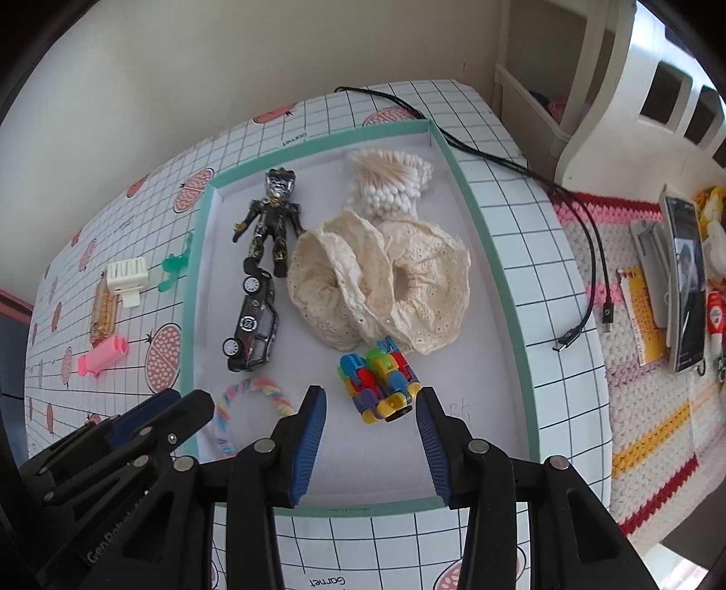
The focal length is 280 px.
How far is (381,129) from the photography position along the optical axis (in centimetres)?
21.2

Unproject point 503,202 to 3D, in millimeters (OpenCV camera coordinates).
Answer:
(114, -100, 201)

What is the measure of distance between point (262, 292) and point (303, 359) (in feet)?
0.175

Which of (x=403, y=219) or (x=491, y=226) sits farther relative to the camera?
(x=491, y=226)

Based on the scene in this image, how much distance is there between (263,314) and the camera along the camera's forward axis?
173 millimetres

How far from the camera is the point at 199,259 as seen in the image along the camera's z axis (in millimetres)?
209

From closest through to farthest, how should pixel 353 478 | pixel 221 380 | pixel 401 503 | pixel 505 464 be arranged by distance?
pixel 505 464, pixel 401 503, pixel 353 478, pixel 221 380

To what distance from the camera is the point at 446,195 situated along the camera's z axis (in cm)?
20.3

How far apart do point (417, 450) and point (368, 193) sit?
176mm

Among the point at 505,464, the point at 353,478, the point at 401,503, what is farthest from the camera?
the point at 353,478

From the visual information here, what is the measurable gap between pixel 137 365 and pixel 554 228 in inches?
16.52

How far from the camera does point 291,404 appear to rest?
0.588ft

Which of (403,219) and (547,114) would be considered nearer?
(403,219)

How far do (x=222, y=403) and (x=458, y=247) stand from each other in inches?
7.32

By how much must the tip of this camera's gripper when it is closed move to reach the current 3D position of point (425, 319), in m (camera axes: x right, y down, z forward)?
(0.034, -0.037, 0.039)

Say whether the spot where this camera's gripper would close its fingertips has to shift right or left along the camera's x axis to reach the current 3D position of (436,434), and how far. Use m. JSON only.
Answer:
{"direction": "right", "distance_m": 0.020}

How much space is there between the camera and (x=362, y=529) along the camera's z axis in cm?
15.1

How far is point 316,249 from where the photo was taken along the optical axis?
182 mm

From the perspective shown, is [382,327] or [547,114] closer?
[382,327]

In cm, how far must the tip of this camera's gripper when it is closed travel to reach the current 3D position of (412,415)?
5.1

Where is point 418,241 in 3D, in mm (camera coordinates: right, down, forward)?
(30, -46, 159)

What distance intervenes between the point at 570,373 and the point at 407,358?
120 mm

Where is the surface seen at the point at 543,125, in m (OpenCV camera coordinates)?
(0.214, -0.238, 0.228)

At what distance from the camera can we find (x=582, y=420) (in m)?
0.145

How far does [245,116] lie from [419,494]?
0.559 metres

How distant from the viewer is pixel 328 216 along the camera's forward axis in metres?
0.215

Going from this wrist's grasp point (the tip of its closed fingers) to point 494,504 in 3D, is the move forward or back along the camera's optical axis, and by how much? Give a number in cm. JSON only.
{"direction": "back", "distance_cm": 8.0}
